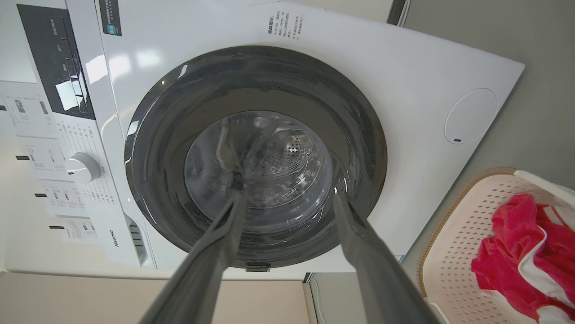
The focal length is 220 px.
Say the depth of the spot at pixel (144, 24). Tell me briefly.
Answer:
Approximately 30.8 centimetres.
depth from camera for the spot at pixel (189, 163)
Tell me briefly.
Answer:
The spot at pixel (189, 163) sits about 41.7 centimetres away.
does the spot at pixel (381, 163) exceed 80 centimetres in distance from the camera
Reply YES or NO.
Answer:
NO
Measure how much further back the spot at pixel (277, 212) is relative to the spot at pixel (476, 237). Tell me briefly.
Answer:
That's about 14.3 centimetres.
